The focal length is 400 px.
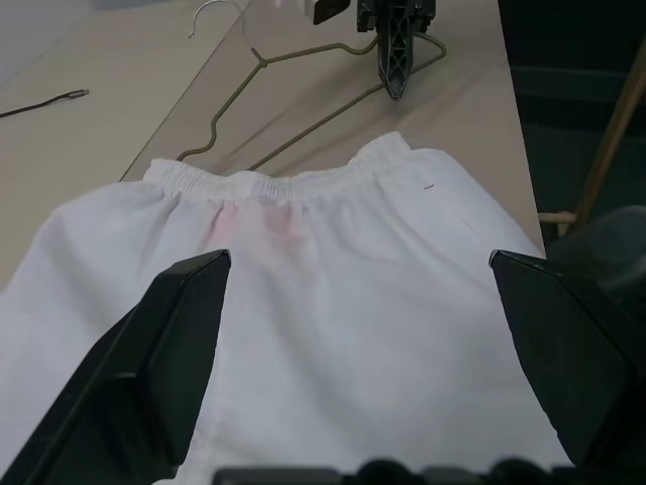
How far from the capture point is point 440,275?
26.1 cm

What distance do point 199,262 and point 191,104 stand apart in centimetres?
45.0

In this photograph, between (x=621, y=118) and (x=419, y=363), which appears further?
(x=621, y=118)

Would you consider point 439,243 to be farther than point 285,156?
No

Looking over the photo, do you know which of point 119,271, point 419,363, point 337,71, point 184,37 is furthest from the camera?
point 184,37

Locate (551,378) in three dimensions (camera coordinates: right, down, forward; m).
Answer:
(0.046, 0.027, 0.078)

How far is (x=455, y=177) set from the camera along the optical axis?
0.307 metres

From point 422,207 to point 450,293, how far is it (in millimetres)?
74

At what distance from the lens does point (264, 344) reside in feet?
0.830

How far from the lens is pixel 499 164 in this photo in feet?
1.028

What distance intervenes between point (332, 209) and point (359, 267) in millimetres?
59

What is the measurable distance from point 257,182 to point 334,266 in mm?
114

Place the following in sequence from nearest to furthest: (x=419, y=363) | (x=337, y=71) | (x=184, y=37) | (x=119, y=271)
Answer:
(x=419, y=363), (x=119, y=271), (x=337, y=71), (x=184, y=37)

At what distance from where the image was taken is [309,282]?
277 mm

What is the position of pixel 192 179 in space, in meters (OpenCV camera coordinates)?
(-0.118, -0.057, 0.368)

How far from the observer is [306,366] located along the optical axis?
0.790 feet

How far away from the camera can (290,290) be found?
0.902ft

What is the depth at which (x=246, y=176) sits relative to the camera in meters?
0.353

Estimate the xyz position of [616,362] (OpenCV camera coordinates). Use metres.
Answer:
(0.046, 0.019, 0.062)

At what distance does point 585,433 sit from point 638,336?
0.064 ft

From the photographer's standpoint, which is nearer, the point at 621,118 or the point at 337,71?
the point at 337,71

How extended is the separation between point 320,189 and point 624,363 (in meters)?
0.281

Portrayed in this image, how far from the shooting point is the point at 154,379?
0.203 feet
